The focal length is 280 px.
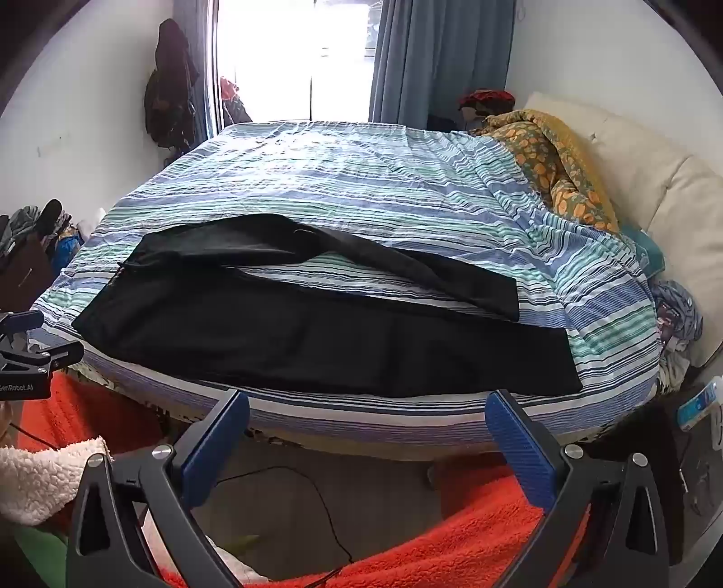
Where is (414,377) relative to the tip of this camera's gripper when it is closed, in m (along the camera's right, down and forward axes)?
(0.062, 0.050, 0.226)

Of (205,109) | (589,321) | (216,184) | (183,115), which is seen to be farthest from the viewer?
(205,109)

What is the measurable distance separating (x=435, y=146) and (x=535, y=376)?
4.272 ft

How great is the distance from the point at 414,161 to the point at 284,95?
2.334 metres

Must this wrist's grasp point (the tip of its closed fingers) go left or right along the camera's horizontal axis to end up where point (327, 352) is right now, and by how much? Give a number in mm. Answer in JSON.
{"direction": "left", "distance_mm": 53}

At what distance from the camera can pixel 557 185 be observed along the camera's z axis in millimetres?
685

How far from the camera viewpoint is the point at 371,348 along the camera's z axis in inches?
15.10

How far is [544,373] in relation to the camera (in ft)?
1.162

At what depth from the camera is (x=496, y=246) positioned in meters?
0.617

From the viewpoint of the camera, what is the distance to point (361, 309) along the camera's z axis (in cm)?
43.0

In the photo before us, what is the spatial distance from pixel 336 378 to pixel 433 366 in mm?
132

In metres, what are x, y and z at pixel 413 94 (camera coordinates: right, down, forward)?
(0.400, -1.832, 1.794)

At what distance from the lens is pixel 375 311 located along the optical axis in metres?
0.427

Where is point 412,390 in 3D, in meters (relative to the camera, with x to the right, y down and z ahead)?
(0.060, 0.101, 0.344)

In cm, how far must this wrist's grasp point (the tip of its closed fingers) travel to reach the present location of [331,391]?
22.5

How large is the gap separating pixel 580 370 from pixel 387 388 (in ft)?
1.082

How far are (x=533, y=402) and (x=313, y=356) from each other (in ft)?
1.061

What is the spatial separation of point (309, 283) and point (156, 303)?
0.291 meters

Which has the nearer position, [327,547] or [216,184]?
[327,547]

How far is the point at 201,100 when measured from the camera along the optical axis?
72.37 inches

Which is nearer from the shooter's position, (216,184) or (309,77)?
(216,184)

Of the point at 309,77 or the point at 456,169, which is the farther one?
the point at 309,77

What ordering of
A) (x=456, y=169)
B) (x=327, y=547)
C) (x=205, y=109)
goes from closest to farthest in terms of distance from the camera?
(x=327, y=547) < (x=456, y=169) < (x=205, y=109)

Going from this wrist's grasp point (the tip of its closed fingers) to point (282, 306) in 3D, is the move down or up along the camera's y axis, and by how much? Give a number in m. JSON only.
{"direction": "up", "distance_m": 0.045}

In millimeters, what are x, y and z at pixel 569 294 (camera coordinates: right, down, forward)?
(431, -36, 472)

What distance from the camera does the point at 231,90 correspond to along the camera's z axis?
7.360 ft

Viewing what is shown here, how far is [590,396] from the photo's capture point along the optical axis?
1.067ft
